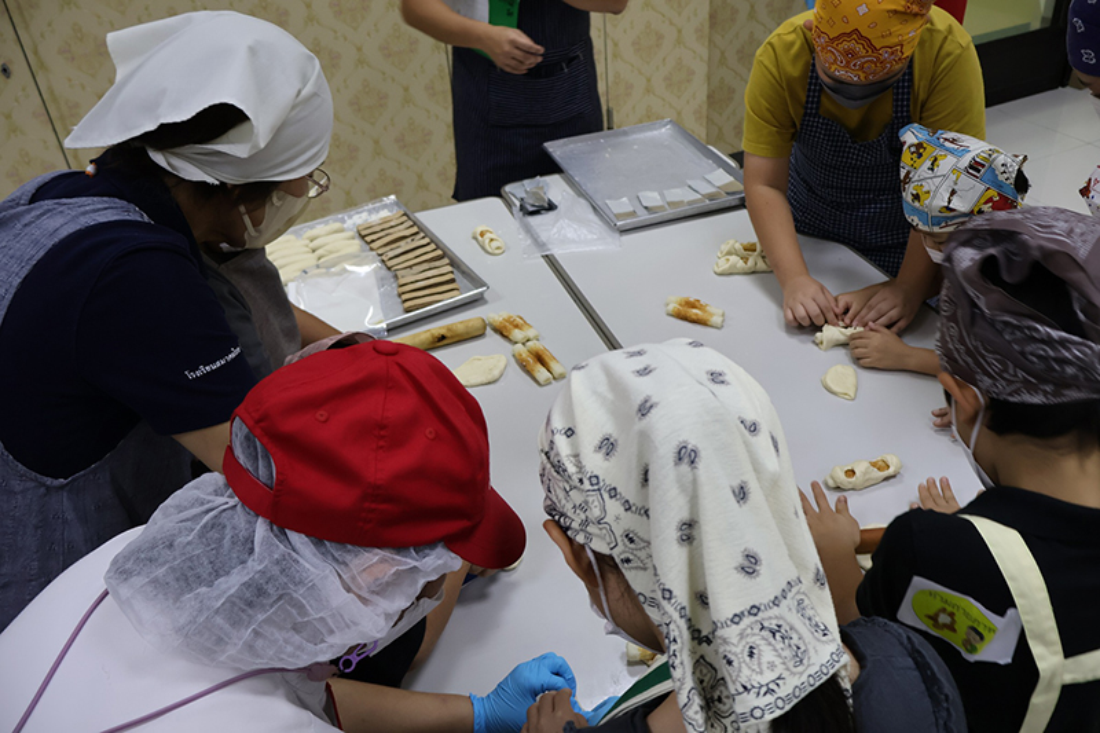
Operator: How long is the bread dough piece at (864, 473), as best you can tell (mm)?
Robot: roughly 89 millimeters
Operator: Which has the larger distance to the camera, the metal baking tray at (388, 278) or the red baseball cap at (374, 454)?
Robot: the metal baking tray
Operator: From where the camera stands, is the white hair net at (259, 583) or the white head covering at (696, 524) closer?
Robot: the white head covering
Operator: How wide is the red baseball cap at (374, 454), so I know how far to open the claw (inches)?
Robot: roughly 7 inches
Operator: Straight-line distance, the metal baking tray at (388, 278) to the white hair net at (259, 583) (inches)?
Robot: roughly 34 inches
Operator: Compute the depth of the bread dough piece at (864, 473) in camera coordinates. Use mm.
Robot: roughly 1151 millimeters
